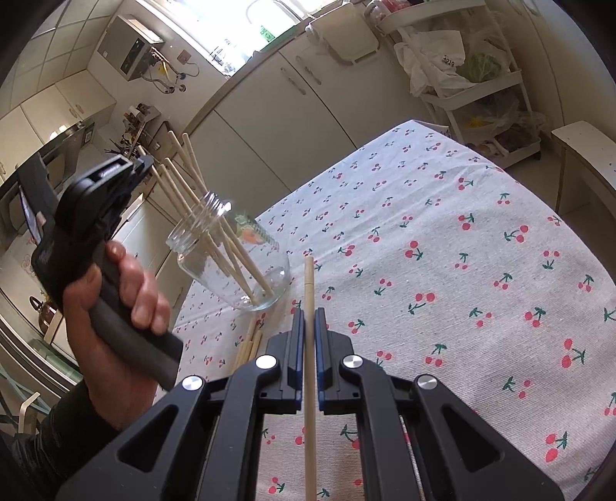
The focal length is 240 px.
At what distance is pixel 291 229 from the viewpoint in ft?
1.044

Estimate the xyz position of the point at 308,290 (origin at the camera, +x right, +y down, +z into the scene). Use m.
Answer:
(-0.001, 0.019, 0.137)

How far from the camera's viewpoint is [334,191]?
1.006 ft

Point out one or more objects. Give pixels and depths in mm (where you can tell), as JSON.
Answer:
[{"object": "clear glass jar", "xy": [230, 258]}, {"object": "white trolley rack", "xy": [473, 77]}, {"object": "cherry-print tablecloth", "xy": [442, 269], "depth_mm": 137}, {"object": "white stool", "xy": [585, 153]}]

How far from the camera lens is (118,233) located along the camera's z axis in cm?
97.4

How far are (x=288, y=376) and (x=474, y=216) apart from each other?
0.521 ft

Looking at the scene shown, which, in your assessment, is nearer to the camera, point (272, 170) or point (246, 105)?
point (246, 105)

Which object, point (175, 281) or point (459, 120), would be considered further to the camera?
point (175, 281)

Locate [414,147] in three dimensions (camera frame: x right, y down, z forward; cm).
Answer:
(12.6, -13.3, 24.4)

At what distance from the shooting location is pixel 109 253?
0.131 meters

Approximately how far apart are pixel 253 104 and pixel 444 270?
958 mm

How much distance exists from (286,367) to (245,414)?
29 mm

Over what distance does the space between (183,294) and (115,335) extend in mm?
1285

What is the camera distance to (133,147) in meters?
1.294

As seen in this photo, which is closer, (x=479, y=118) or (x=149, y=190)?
(x=479, y=118)

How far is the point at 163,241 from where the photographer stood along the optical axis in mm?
1230

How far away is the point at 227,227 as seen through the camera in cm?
19.5

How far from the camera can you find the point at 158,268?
1.144 metres
